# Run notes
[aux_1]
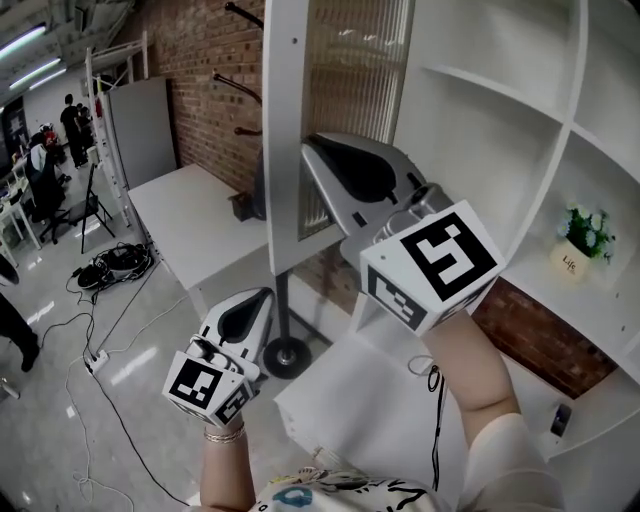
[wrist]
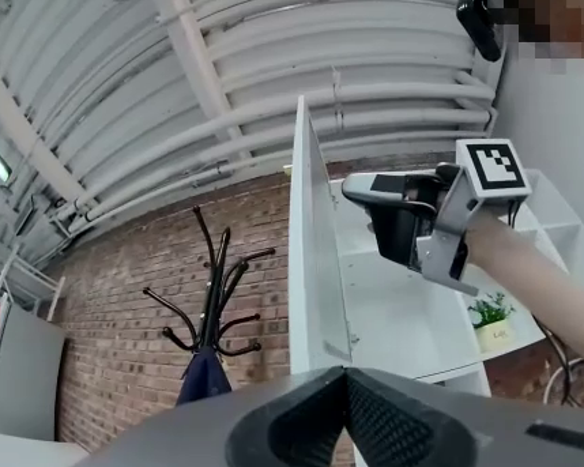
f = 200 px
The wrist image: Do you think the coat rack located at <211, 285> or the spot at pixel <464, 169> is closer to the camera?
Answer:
The spot at pixel <464, 169> is nearer the lens.
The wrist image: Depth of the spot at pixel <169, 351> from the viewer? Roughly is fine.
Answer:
It's 86 cm away.
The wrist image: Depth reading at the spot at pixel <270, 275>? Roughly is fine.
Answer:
The depth is 95 cm.
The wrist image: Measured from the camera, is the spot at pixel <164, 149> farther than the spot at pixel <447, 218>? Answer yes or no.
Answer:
yes
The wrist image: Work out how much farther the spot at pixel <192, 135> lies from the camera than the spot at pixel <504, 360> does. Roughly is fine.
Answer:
It's 86 cm farther away.
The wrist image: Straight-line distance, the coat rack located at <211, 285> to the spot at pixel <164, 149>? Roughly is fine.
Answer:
Approximately 120 cm.
